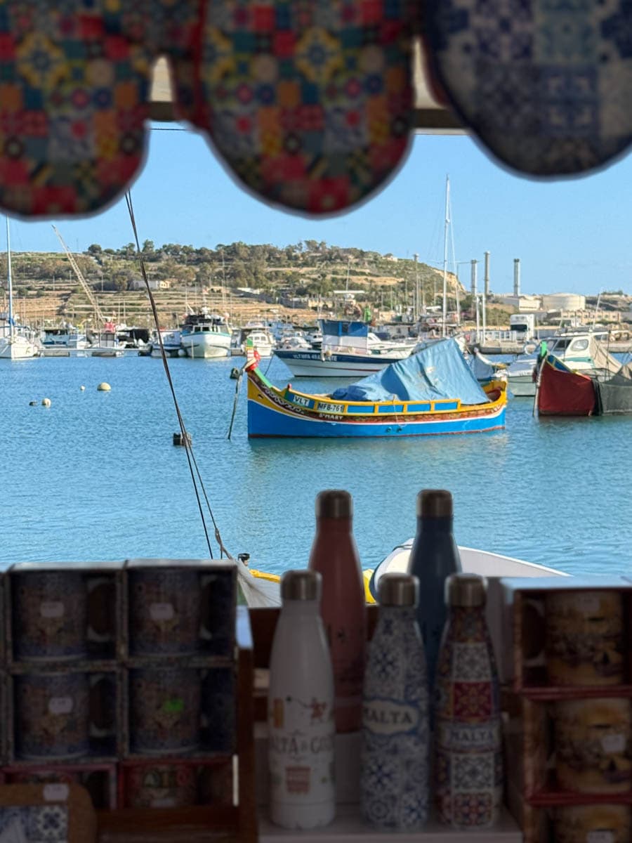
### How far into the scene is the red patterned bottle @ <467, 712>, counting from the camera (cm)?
183.9

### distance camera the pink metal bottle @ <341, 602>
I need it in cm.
190.2

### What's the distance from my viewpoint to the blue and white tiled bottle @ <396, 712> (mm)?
1818

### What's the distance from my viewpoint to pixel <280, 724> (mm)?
1827

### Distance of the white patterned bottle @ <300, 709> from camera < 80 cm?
nope

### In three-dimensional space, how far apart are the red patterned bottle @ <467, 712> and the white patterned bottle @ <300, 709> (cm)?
17.4

